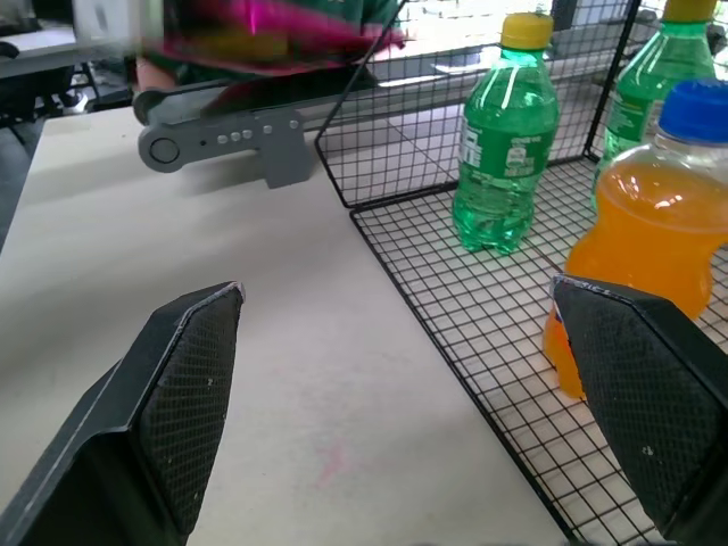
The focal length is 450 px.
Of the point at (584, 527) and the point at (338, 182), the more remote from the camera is the point at (338, 182).
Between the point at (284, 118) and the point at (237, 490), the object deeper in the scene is the point at (284, 118).
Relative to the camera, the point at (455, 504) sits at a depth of 20.2 centimeters.
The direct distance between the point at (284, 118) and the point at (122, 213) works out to 16.8 centimeters.
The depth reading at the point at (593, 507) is 19.8 centimeters.
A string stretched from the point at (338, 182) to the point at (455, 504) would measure 30.1 centimeters.
